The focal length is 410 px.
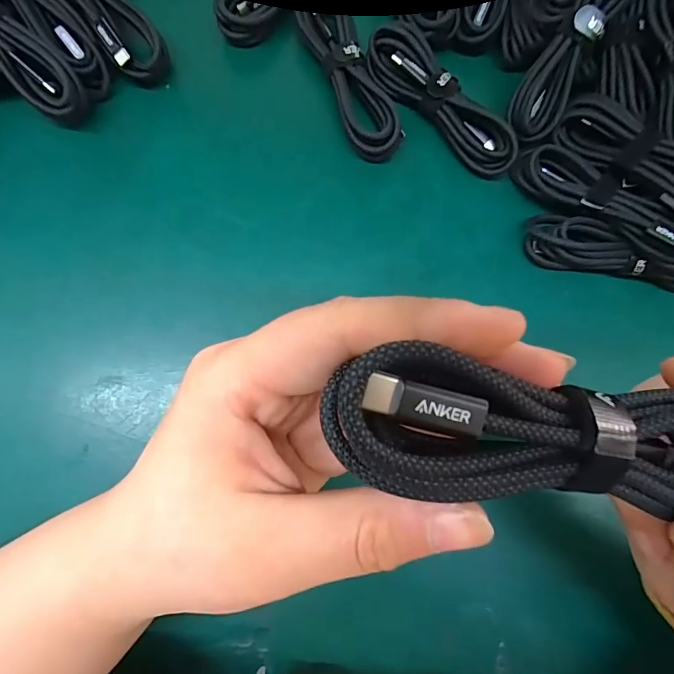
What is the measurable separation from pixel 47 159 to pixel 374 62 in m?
0.211

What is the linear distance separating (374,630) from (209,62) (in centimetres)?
36.4

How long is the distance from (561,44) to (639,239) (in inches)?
4.60

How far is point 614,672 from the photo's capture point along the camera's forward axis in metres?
0.210

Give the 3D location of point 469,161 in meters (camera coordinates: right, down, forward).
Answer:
(0.083, -0.109, 0.255)

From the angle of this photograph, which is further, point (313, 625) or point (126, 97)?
point (126, 97)

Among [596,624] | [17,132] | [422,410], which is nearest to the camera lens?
[422,410]

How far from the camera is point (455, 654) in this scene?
0.217 m

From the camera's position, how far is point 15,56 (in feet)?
0.722

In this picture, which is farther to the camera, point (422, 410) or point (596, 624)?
point (596, 624)

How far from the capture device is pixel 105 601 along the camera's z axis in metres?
0.120

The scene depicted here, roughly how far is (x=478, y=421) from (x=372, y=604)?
193 mm

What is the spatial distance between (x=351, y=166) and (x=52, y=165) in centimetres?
18.7

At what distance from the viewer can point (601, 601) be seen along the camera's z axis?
214mm

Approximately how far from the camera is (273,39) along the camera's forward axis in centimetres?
28.0

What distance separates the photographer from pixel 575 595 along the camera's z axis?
0.220 metres

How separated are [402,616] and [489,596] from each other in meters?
0.049

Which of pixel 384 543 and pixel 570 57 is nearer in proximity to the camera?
pixel 384 543

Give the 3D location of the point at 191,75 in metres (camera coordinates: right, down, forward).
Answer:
(-0.096, -0.172, 0.269)

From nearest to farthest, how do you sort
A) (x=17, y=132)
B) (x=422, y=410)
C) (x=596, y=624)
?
(x=422, y=410) < (x=596, y=624) < (x=17, y=132)

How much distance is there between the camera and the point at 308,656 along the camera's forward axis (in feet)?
0.707

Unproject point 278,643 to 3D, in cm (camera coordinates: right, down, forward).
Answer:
(-3.1, 16.1, 21.5)

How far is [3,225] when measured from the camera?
0.248 metres
